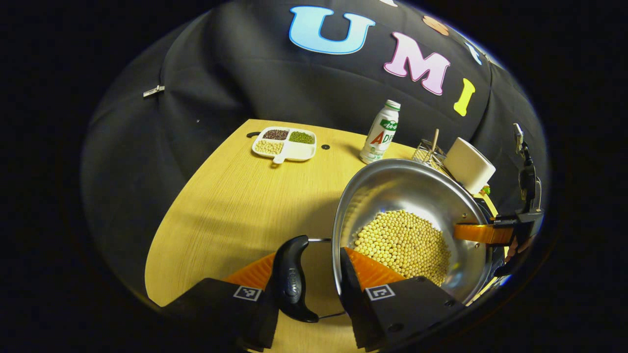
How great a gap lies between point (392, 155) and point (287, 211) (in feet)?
1.441

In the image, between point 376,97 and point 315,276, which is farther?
point 376,97

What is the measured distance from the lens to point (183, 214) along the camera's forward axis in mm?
199

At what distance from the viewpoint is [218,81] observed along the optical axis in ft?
1.305

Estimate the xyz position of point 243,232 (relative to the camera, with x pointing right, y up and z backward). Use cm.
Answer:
(-10.7, -9.1, -21.0)

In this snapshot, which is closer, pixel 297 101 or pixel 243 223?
pixel 243 223

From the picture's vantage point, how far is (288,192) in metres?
0.292

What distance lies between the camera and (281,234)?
0.729ft

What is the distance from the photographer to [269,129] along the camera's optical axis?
0.436 metres

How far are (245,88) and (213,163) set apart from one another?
37.1cm

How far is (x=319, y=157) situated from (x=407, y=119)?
1.812ft

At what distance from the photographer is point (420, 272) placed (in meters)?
0.149

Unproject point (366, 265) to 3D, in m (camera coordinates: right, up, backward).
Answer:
(0.040, -0.073, -0.095)

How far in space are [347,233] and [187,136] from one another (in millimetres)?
746

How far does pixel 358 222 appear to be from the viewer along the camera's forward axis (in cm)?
20.1

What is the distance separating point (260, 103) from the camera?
50.9 cm

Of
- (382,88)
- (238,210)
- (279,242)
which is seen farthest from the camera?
(382,88)

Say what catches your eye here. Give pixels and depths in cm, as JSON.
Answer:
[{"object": "wooden table", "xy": [230, 196], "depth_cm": 25.6}, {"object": "black side handle", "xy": [290, 279], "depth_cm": 8.0}, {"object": "steel pot", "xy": [407, 191], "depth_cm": 23.1}]
